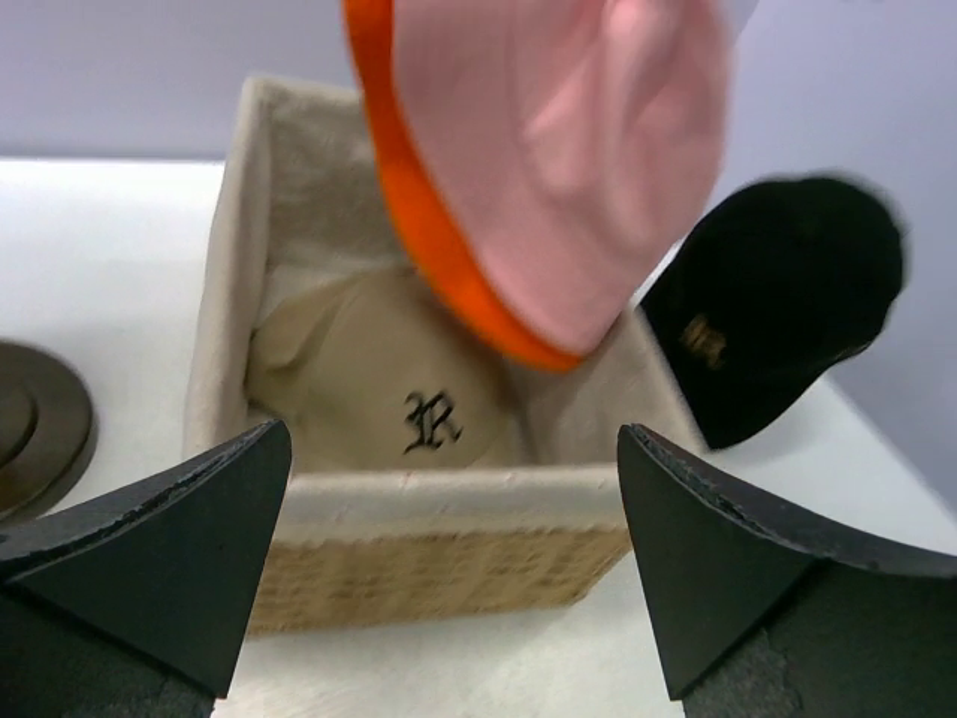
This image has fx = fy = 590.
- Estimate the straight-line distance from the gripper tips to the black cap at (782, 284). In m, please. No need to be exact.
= 0.38
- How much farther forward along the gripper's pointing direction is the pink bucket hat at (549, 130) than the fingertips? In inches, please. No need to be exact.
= 8
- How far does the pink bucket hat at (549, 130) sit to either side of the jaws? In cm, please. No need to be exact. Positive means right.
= 4
